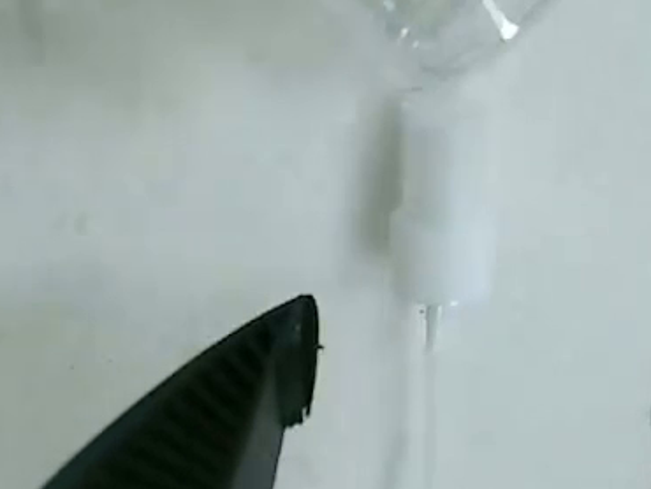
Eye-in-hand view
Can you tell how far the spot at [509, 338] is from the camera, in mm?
about 194mm
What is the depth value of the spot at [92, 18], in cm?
about 14.7cm
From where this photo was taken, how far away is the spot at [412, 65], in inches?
about 6.4in
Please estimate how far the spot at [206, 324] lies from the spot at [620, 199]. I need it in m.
about 0.101m
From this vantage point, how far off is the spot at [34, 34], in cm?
about 14.6cm
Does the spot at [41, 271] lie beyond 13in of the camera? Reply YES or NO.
NO
